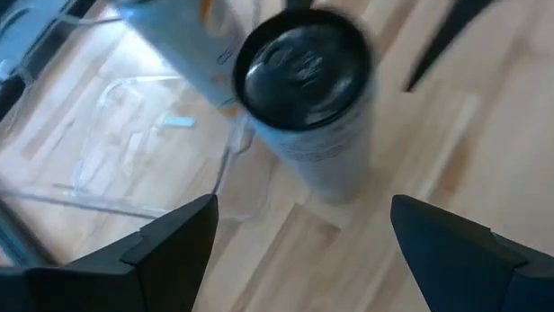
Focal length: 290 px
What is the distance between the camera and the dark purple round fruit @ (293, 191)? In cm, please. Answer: not in the image
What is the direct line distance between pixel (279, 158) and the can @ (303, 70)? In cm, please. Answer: 16.3
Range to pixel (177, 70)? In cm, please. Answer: 19.2
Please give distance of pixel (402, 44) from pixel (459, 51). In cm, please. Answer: 4.8
